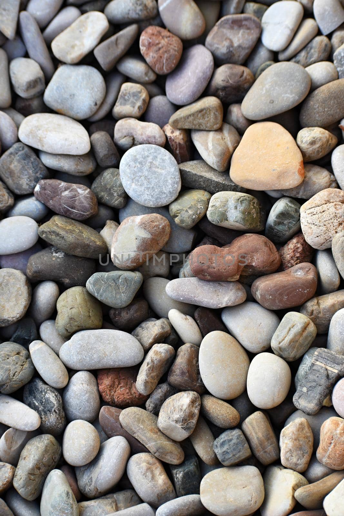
[request] Estimate how far from the lens the greenish pebble at pixel [73, 237] is.
[reply] about 35.5 cm
[request] Estimate how far from the lens the reddish-brown pebble at pixel [286, 287] is.
[reply] about 33.7 cm
[request] Estimate how far from the lens the tan stone at pixel [267, 159] is.
[reply] about 35.5 cm
[request] Estimate how far from the lens the flat oval pebble at pixel [100, 350] is.
[reply] about 34.6 cm
[request] Estimate how far from the lens point [218, 414] is.
[reply] about 32.9 cm
[request] Estimate how far from the lens point [23, 0] is.
[reply] about 38.2 cm
[request] Distance of point [197, 68] from the lens?
[reply] about 37.4 cm
[request] Taking depth into account, what's the distance between the greenish pebble at pixel [73, 237] and the reddish-brown pebble at pixel [286, 287]?
[reply] about 14.0 cm
